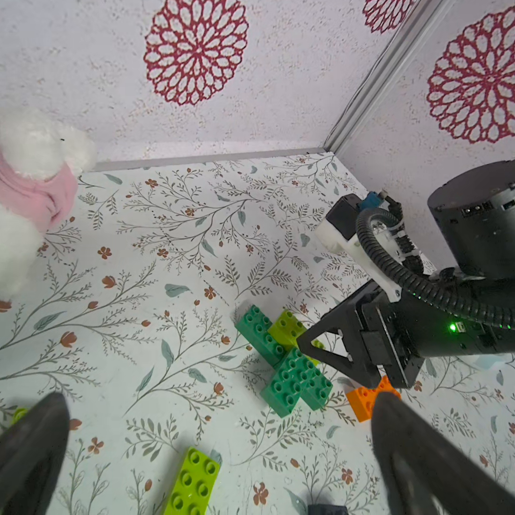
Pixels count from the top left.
To slide the orange lego brick at x=361, y=397 to the horizontal centre of the photo, which way should it move, right or left? Answer in JSON.
Answer: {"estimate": "left"}
Measuring each object's horizontal distance from the right edge of the image, which is closer, the orange lego brick at x=361, y=397 or the lime green brick at x=194, y=492? Answer in JSON.
Answer: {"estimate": "the orange lego brick"}
